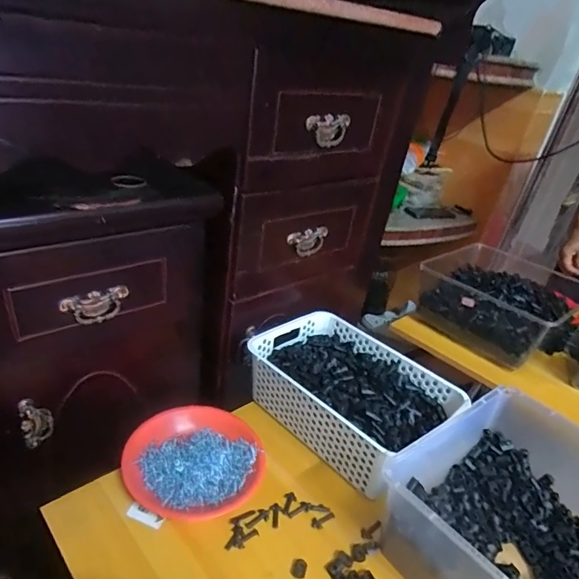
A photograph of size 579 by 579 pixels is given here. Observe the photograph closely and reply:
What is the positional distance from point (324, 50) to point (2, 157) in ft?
1.39

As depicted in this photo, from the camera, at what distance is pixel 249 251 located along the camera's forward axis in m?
0.69

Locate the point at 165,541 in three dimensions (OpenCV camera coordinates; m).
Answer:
(-0.151, 0.307, 0.495)

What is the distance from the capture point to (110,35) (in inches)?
16.61

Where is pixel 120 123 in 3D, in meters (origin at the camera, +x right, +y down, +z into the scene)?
(-0.179, -0.172, 0.469)

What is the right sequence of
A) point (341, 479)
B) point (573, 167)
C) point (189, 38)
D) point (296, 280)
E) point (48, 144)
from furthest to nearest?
point (573, 167) > point (296, 280) > point (341, 479) > point (189, 38) > point (48, 144)

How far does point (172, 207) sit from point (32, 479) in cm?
45.2

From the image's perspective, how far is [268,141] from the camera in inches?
23.85

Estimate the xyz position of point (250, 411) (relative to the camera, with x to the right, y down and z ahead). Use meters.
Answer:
(-0.066, 0.205, 0.714)

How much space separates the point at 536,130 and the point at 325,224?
121.1 centimetres

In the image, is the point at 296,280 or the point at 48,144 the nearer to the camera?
the point at 48,144

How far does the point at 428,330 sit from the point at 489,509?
485 millimetres

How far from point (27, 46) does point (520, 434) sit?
0.75 m

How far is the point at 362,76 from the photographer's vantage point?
69.3cm

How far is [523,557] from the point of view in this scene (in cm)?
55.3

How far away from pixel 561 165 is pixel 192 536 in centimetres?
259.4

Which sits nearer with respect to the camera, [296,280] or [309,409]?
[309,409]

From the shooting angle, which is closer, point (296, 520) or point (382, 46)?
point (296, 520)

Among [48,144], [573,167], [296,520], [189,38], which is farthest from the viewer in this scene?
[573,167]

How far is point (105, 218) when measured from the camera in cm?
51.5

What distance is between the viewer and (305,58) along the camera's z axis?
2.028 feet

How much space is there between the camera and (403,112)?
784 mm

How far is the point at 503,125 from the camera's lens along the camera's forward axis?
4.857 ft
